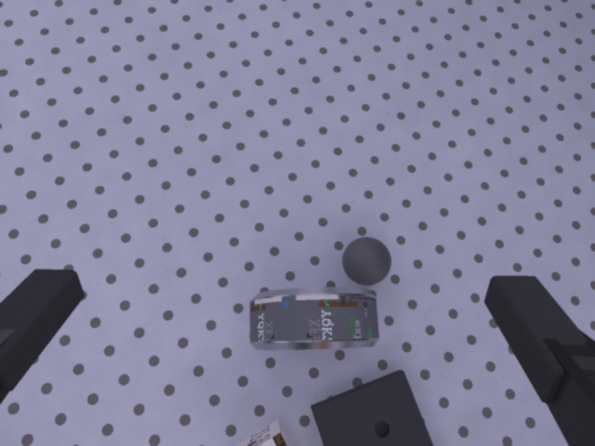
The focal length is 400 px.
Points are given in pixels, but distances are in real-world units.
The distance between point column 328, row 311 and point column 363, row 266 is 70 millimeters.
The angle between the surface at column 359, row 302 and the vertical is 55 deg.
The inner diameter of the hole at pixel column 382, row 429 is 11 millimeters.
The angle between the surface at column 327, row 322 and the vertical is 86 deg.
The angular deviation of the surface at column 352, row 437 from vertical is 90 deg.
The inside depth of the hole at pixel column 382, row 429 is 7 millimeters.
